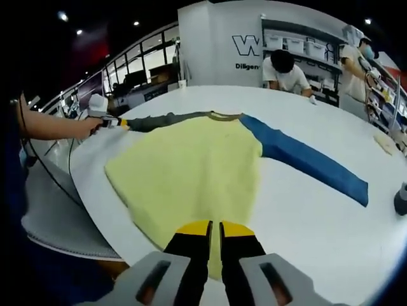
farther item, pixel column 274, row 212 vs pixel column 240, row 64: pixel column 240, row 64
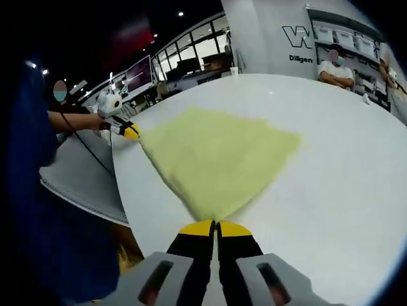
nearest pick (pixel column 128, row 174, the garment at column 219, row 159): the garment at column 219, row 159
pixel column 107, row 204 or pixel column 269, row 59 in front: pixel column 107, row 204
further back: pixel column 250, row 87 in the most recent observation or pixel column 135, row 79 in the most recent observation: pixel column 135, row 79 in the most recent observation
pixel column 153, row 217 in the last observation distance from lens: 6 inches
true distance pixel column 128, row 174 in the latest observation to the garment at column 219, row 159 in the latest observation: 8 inches
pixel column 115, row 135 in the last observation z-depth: 21 inches
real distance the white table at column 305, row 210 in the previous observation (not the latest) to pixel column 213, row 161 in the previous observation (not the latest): 8 inches
